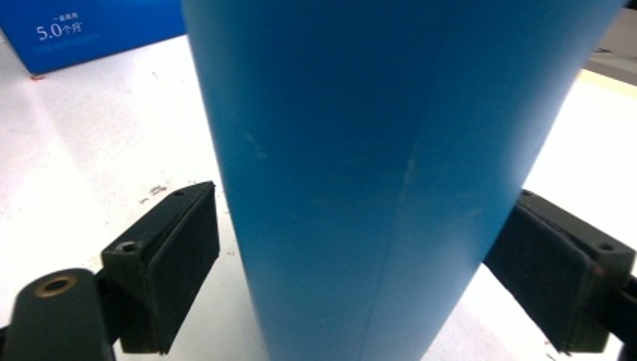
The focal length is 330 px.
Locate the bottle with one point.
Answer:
(374, 149)

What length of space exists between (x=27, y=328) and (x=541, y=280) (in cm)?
9.8

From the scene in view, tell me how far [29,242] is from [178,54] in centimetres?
21.1

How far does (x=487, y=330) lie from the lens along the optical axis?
140 mm

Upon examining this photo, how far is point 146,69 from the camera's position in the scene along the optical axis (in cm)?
28.8

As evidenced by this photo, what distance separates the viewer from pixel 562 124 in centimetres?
24.9

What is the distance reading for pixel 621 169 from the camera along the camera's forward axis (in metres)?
0.214

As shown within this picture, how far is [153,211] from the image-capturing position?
0.257 ft

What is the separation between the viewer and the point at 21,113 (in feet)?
0.784

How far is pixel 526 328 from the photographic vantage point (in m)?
0.141

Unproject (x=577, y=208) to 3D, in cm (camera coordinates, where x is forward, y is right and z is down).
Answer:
(19.0, 15.3, 1.7)

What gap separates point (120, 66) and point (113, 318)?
29.6 centimetres

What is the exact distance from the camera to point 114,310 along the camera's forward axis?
6.2 cm

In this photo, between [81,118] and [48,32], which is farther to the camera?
[48,32]

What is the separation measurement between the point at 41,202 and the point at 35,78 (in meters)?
0.157

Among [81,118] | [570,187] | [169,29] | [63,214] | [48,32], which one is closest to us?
[63,214]

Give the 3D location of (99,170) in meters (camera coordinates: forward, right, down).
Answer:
(0.201, -0.135, -0.006)

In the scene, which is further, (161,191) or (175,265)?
(161,191)
